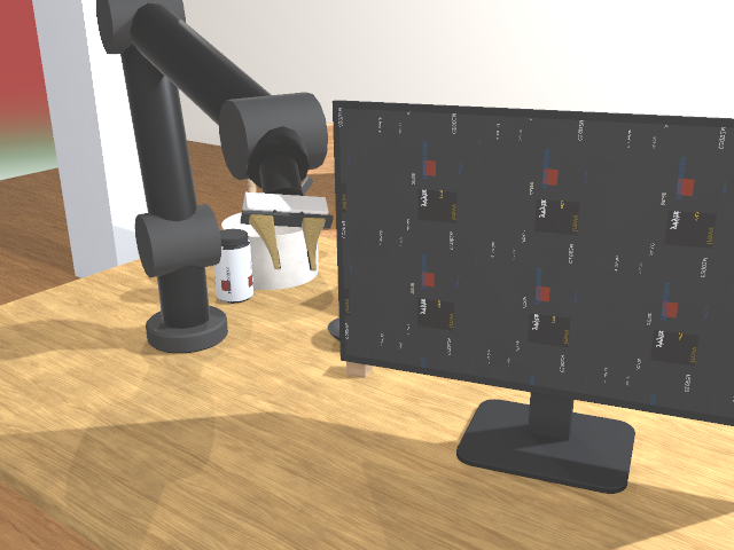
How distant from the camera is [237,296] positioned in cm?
157.7

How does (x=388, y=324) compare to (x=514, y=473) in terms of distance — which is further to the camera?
(x=388, y=324)

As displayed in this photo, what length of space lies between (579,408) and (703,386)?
233 millimetres

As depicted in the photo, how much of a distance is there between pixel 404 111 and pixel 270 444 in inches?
19.11

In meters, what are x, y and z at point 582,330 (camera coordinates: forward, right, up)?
(1.025, 0.272, -0.070)

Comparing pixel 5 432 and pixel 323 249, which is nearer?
pixel 5 432

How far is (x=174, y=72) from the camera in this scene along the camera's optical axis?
1.198 meters

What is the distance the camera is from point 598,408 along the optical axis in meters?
1.193

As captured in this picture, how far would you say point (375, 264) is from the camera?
1102 mm

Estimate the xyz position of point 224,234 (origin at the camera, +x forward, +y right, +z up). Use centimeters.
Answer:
(156.6, -27.6, 7.9)

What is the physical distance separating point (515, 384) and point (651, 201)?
30.5cm

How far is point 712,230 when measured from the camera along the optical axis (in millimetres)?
926

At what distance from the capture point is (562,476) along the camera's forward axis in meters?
1.022

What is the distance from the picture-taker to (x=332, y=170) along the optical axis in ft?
9.441

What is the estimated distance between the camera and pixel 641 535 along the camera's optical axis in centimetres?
92.9

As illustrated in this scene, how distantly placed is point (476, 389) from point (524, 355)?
0.204 meters

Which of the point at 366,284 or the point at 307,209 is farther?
the point at 366,284

